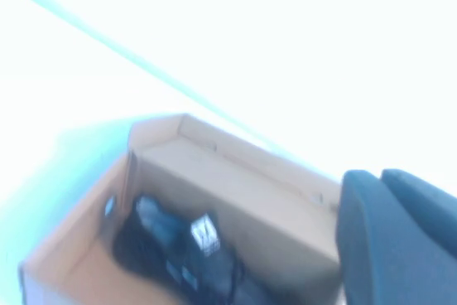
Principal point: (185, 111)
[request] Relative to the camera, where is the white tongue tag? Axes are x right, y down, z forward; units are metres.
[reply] [0.023, 0.145, 0.600]
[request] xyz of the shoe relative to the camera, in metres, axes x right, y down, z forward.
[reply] [-0.025, 0.170, 0.617]
